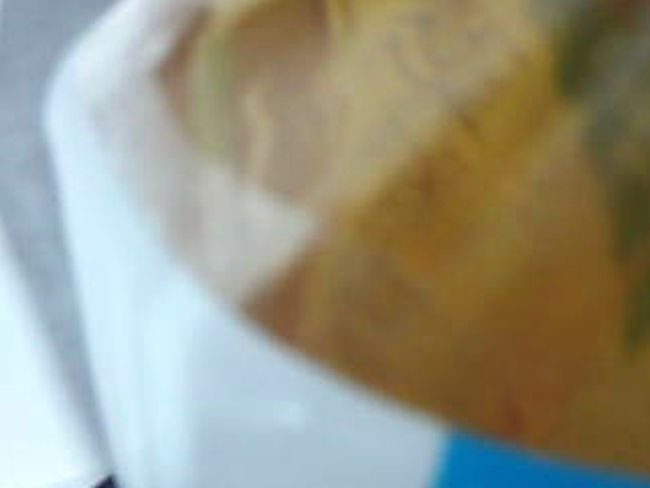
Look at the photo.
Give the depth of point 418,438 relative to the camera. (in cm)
I'd estimate 16 centimeters.

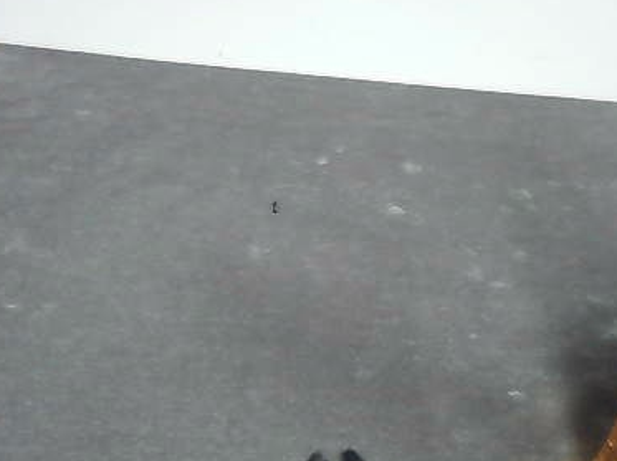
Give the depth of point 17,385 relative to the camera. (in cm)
I'd estimate 31 centimeters.

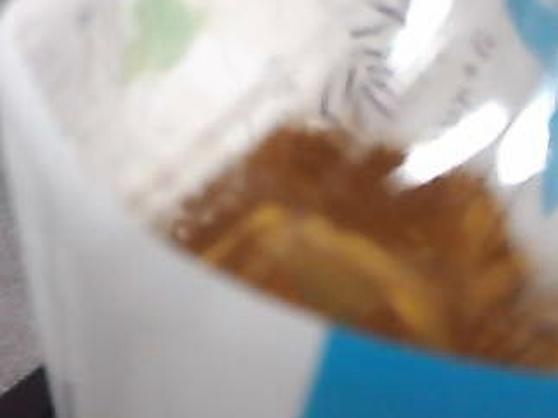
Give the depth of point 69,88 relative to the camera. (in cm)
I'd estimate 31 centimeters.

